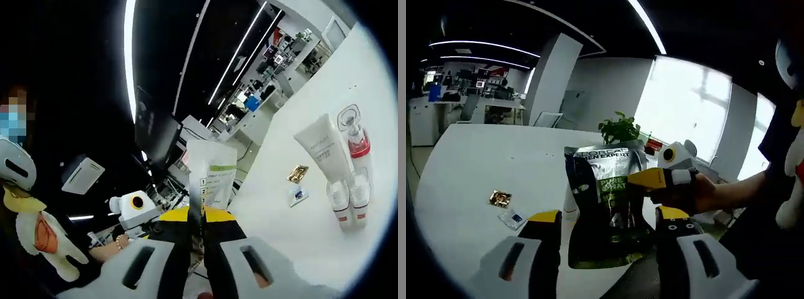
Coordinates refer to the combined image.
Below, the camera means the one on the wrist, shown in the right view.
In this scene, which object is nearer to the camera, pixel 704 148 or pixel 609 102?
pixel 704 148

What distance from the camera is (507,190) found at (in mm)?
314

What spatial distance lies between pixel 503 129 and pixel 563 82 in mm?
2508

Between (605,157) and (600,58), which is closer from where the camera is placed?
(605,157)

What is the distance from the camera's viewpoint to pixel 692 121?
2.048m

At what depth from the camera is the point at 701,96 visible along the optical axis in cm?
189.3

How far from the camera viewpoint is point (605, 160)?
6.22 inches

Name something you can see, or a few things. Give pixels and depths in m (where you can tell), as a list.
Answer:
- glossy dark foil pouch [606, 205]: 0.128 m
- smooth white tabletop [480, 163]

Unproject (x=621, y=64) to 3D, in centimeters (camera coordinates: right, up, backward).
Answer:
(33.7, 211.4, -276.2)

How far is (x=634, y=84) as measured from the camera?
261.3 cm

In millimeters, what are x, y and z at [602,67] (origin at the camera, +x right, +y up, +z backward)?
(-153, 2193, -3056)

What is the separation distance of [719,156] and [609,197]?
2.522 metres

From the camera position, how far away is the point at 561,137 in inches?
39.99

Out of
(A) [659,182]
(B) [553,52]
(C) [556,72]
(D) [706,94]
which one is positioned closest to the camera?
(A) [659,182]

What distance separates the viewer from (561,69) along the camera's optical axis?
8.199 feet

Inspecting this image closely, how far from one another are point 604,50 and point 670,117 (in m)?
2.493

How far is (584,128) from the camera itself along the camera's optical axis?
3387 mm

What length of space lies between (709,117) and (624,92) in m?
1.892
